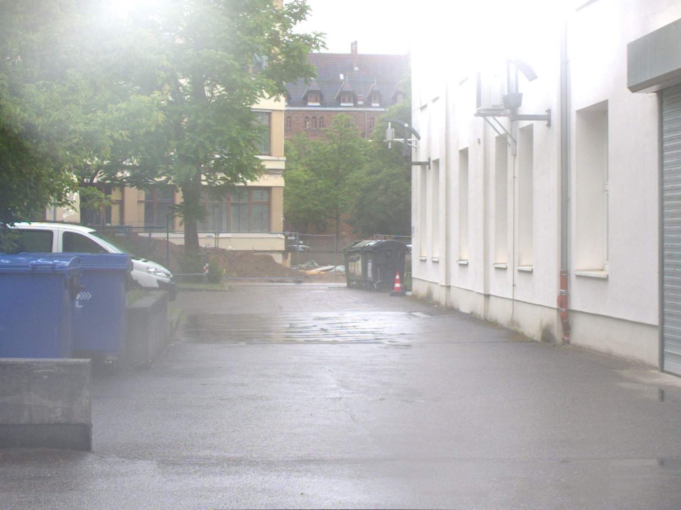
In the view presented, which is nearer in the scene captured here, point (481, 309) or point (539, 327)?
point (539, 327)

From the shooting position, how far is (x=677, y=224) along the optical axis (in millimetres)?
16574

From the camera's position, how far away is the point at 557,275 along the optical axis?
72.0 feet

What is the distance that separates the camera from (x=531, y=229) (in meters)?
23.9

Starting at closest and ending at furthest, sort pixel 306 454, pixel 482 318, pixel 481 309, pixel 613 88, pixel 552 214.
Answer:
pixel 306 454, pixel 613 88, pixel 552 214, pixel 482 318, pixel 481 309

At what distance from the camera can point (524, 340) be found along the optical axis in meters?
22.5

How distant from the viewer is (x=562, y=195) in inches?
852

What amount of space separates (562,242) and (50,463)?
13.8 m

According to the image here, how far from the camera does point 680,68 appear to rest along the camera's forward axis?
50.0ft

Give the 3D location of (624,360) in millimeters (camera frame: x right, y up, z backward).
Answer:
(3627, -1335, -18656)

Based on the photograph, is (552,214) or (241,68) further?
(241,68)

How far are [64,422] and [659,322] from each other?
961 centimetres

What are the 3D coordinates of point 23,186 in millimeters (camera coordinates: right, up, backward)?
(-4560, 977, -20930)

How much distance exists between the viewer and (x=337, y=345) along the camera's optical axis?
2204 cm

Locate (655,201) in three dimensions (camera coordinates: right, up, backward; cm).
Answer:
(373, 63, -1732)

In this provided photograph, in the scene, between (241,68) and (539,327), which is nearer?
(539,327)

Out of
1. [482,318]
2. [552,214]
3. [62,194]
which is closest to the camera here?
[552,214]

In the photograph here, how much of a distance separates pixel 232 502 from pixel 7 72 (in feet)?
42.3

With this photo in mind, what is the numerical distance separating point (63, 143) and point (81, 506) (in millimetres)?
12590

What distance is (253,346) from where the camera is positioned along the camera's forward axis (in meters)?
21.8

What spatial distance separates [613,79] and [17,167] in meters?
8.18

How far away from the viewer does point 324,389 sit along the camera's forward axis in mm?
15160

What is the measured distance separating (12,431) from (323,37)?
40764 millimetres
